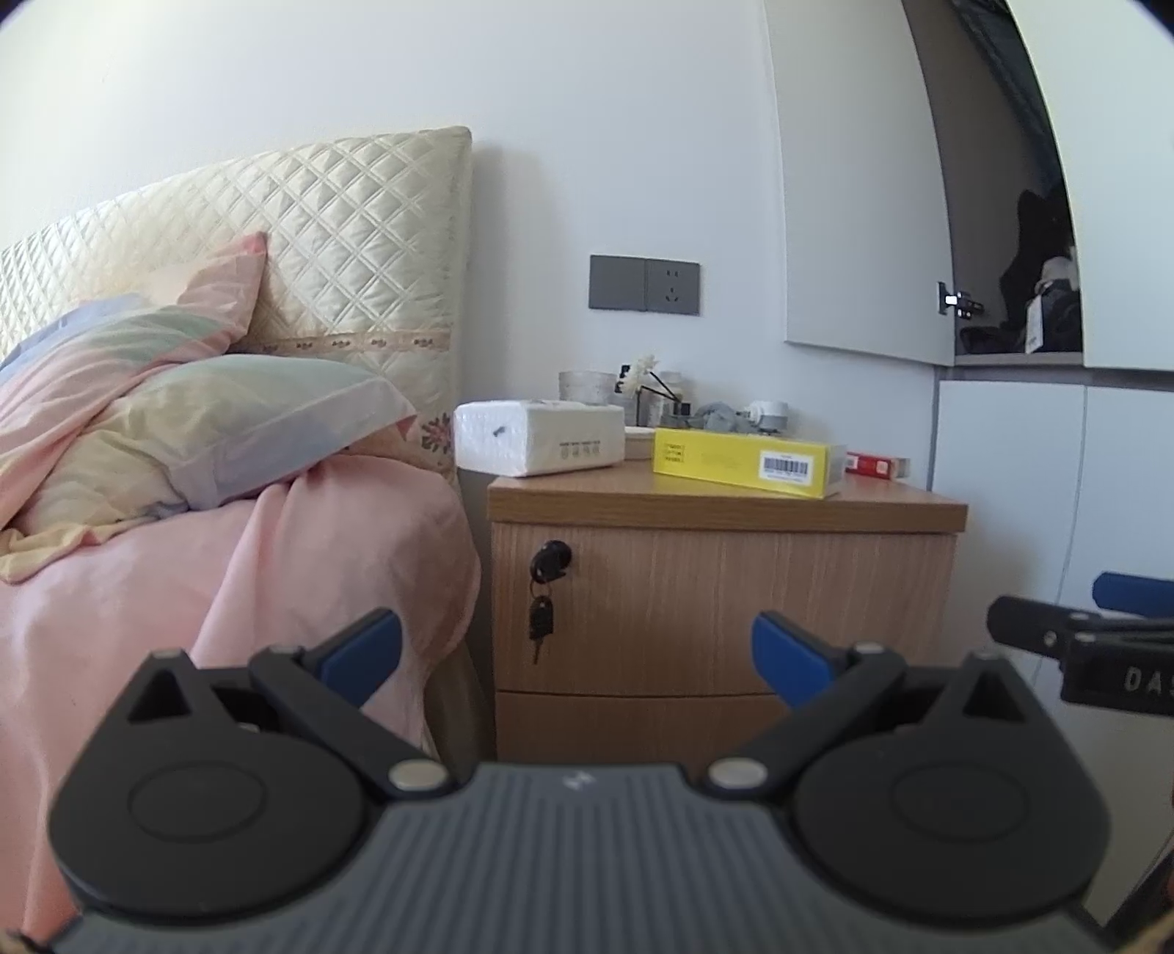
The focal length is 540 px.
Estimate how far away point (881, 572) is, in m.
0.40
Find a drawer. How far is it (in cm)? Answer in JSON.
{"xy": [654, 610], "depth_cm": 40.2}
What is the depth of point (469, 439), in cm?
44.8
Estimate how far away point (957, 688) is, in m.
0.07
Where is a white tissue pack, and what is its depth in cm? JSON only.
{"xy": [507, 439], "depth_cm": 42.1}
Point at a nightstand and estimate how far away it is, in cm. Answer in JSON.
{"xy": [642, 671], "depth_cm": 41.1}
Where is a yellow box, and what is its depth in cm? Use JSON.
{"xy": [800, 468], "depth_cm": 38.6}
